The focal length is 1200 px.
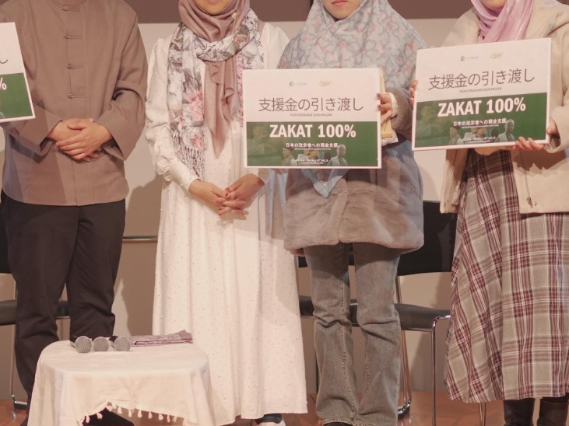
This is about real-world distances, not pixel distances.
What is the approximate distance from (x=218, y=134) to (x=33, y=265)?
801 millimetres

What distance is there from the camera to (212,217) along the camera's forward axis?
433 cm

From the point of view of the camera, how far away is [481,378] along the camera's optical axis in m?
3.85

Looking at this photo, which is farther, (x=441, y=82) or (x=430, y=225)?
(x=430, y=225)

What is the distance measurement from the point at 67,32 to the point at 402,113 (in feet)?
3.97

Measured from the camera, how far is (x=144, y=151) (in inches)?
213

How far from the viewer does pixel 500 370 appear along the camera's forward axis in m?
3.85

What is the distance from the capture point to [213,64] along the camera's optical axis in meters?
4.28

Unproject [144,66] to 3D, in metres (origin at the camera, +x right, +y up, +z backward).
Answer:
(-0.51, 0.53, -4.30)

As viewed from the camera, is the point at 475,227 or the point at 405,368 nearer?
the point at 475,227

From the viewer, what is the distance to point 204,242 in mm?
4318

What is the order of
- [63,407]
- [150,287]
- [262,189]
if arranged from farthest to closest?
[150,287], [262,189], [63,407]

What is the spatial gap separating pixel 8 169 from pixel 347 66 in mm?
1250

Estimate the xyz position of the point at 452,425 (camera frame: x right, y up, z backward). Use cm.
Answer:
(62, -79, -464)

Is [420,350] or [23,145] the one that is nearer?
[23,145]

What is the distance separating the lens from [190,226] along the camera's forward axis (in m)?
4.33

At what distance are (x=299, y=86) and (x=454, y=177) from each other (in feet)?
1.94

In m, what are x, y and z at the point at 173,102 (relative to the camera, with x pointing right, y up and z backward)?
(-0.40, 0.40, -4.32)

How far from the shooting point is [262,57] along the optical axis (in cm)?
429

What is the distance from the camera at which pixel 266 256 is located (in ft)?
14.3

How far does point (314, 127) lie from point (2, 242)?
5.61 ft

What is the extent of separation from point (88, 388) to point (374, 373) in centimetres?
99

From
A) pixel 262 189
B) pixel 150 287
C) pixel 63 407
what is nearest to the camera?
pixel 63 407
